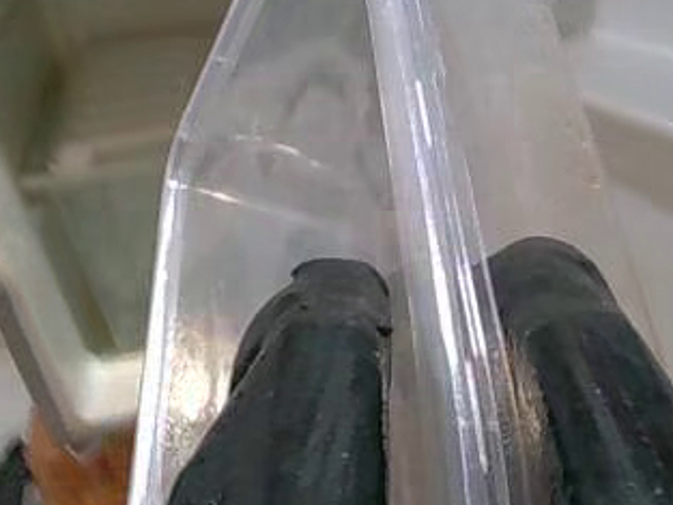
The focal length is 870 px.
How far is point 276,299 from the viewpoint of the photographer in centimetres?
8.1

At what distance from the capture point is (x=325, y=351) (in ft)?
0.231

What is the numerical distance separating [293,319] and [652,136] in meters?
0.449

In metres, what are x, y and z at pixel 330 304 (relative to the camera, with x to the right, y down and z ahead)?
(0.000, 0.005, 0.078)

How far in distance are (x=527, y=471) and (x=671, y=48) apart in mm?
481

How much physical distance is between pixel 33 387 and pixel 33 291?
0.101 meters

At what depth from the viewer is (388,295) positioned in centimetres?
8.6

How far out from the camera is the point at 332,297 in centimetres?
7.9

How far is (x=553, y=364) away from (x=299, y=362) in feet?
0.067

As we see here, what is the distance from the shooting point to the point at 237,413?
2.71 inches

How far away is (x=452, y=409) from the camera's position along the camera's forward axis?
0.076 meters

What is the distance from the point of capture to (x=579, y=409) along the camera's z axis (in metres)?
0.065

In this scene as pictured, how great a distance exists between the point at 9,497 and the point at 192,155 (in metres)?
1.018

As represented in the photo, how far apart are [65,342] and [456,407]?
83.5 cm

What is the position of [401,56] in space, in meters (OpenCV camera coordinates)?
(0.008, -0.022, 0.100)

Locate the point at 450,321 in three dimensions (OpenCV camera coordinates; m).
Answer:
(0.011, 0.006, 0.080)

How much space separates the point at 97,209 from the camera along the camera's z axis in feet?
2.739

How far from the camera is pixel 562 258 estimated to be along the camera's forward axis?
0.086 meters
